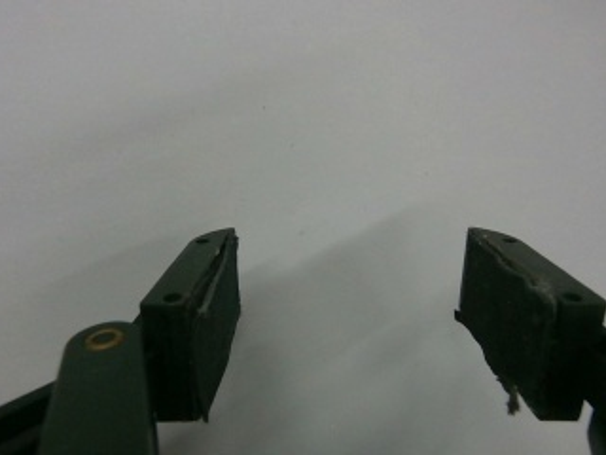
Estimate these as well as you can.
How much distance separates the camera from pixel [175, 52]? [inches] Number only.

5.8

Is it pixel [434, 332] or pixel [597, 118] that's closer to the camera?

pixel [434, 332]

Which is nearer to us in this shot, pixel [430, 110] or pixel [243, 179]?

pixel [243, 179]

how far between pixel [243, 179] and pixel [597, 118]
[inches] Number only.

6.1

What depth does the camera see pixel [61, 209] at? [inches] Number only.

4.9

